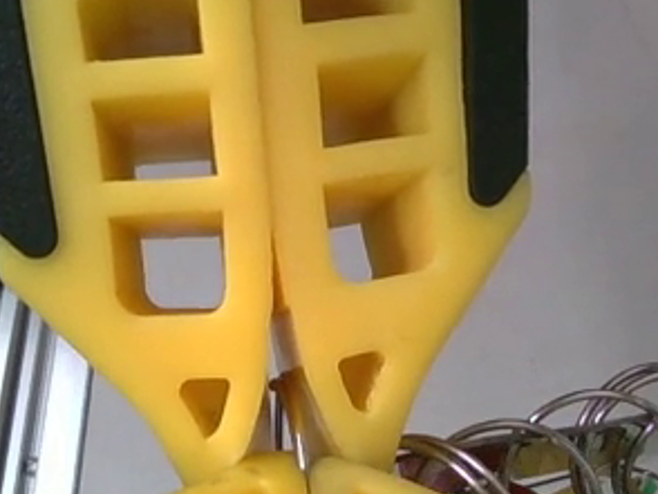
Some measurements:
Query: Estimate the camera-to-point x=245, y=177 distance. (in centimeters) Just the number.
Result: 7.8
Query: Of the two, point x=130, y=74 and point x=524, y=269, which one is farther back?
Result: point x=524, y=269
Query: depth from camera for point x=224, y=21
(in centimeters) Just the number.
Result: 7.4
